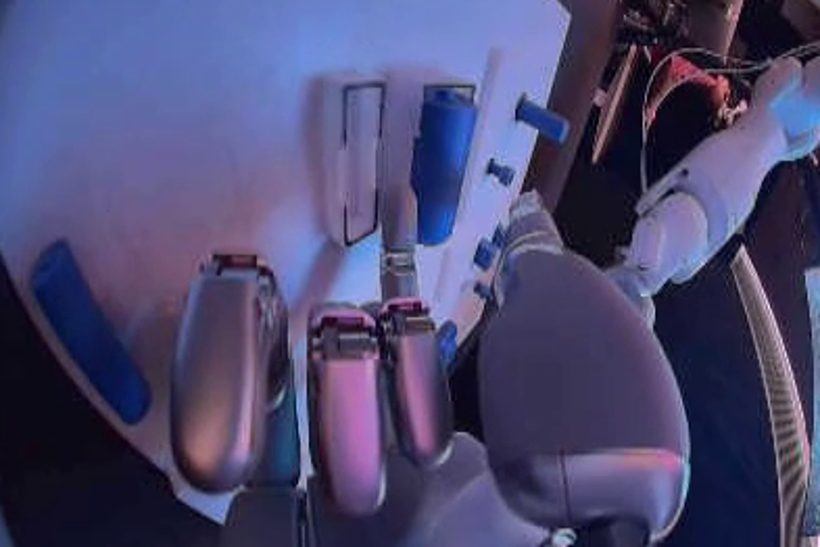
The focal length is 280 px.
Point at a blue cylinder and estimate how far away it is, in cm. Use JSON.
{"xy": [447, 120], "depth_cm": 10.8}
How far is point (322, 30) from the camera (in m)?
0.075
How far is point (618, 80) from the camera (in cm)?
127.8
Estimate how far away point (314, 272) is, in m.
0.121
